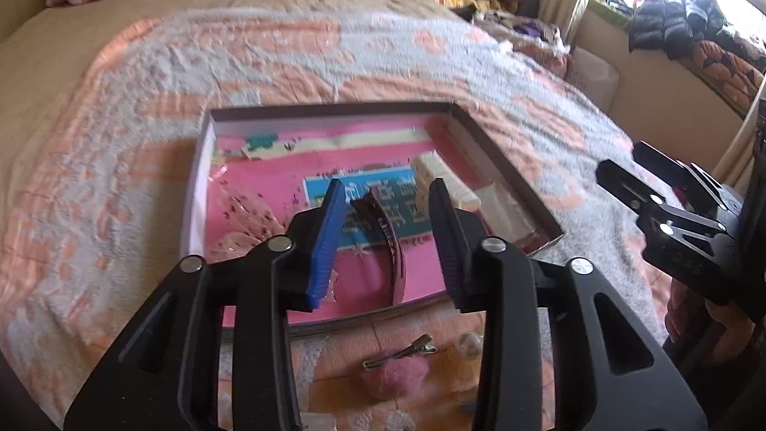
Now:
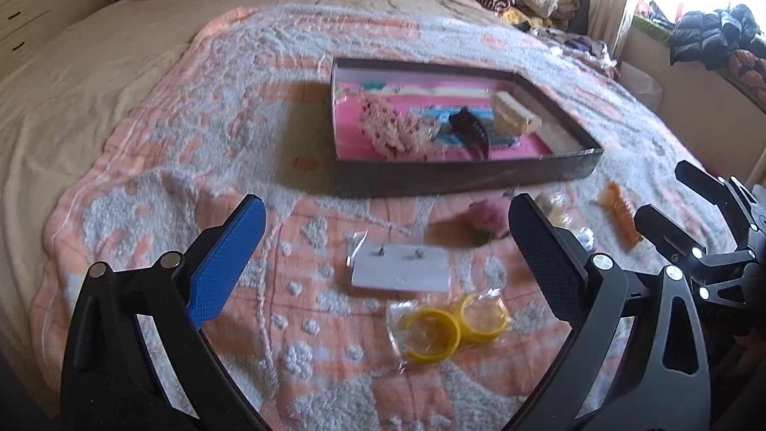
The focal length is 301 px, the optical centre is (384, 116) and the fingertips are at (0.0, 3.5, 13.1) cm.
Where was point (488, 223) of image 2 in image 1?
[386, 395]
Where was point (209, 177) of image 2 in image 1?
[81, 309]
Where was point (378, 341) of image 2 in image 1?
out of view
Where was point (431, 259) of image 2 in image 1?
out of view
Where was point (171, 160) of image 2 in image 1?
[53, 273]
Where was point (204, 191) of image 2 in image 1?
[77, 335]
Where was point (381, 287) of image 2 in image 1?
out of view
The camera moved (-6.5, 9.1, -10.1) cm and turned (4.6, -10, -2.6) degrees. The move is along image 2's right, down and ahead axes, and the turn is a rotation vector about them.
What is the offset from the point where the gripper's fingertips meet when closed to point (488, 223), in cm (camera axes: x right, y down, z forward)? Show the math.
Match in image 1: (386, 395)
Lens distortion: too large to triangulate
Depth ≈ 20.3 cm
Right of the camera ≈ 7.7 cm
Down from the camera ≈ 8.0 cm
Offset = (right, down, depth) - fingertips = (7.7, 8.0, 20.3) - (0.0, 3.5, 13.1) = (7.7, 4.5, 7.2) cm
Between the fingers? no
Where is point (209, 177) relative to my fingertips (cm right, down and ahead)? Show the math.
Match in image 1: (81, 309)
Lens distortion: too large to triangulate
Depth ≈ 21.8 cm
Right of the camera ≈ -14.7 cm
Down from the camera ≈ 5.2 cm
Offset = (right, down, depth) - fingertips = (-14.7, 5.2, 21.8) - (0.0, 3.5, 13.1) = (-14.7, 1.7, 8.7) cm
Between the fingers? no
